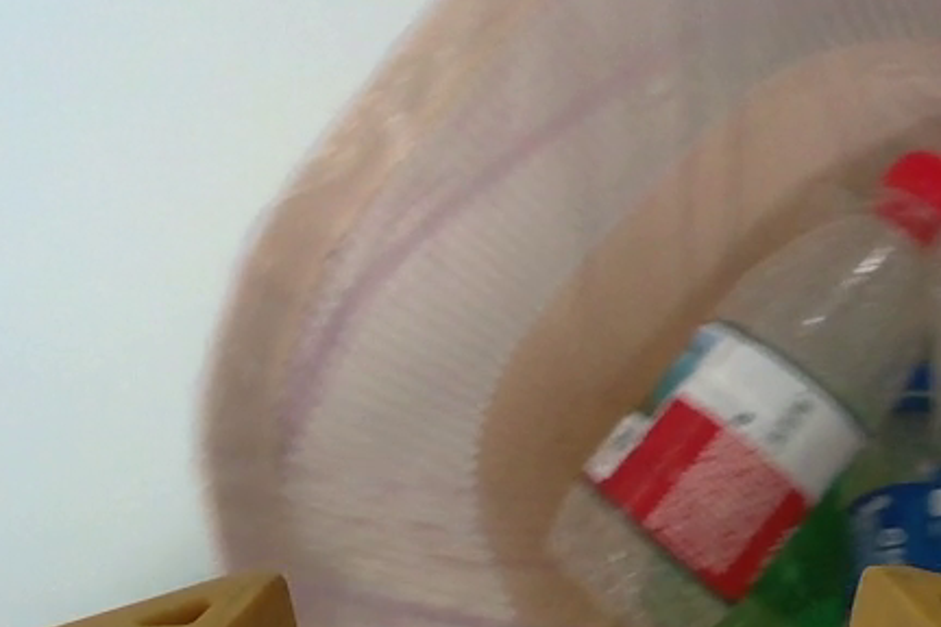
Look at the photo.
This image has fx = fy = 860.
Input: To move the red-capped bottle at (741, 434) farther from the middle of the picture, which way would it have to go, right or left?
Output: right
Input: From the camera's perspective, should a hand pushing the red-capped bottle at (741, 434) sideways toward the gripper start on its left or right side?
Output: right
